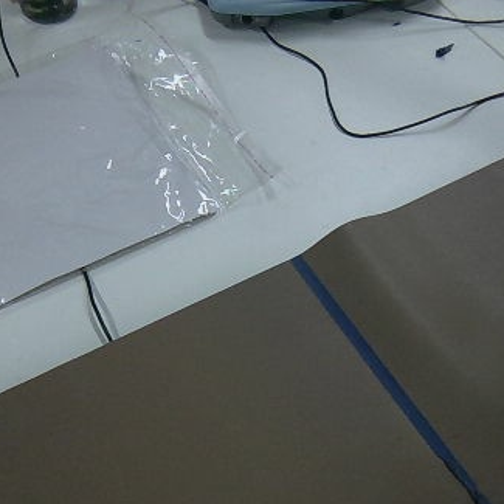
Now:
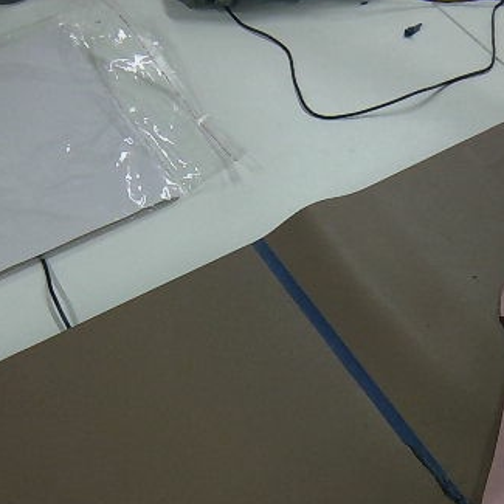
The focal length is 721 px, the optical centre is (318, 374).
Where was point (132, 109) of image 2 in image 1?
[172, 126]
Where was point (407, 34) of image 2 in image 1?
[438, 55]
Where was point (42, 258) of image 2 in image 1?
[84, 270]
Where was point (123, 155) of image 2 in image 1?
[162, 172]
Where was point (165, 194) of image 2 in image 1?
[202, 209]
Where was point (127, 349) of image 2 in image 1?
[170, 361]
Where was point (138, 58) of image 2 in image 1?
[178, 76]
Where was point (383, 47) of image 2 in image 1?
[415, 67]
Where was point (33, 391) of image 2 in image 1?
[80, 400]
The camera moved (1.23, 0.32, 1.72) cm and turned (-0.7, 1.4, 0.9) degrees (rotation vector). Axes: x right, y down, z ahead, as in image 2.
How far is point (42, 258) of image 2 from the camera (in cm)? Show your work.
In image 1: (84, 270)
Lens distortion: small
With the camera's turn undone = (84, 270) rotated by (0.7, -1.4, -0.9) degrees = (62, 264)
Shift in x = 62 - 42 = 20 px
Pixels from centre = 62 - 318 = -256 px
Depth = (focal length × move right - pixels from centre × move ahead) / shift = (721 × 1.23 - (-256) × 1.72) / 20 = (886.83 - (-440.32)) / 20 = 1327.15 / 20 = 66.4 cm
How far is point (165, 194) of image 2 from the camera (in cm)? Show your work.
In image 1: (202, 209)
Lens distortion: small
With the camera's turn undone = (202, 209) rotated by (0.7, -1.4, -0.9) degrees = (181, 201)
Shift in x = 181 - 165 = 16 px
Pixels from centre = 181 - 318 = -137 px
Depth = (focal length × move right - pixels from centre × move ahead) / shift = (721 × 1.23 - (-137) × 1.72) / 16 = (886.83 - (-235.64)) / 16 = 1122.47 / 16 = 70.2 cm
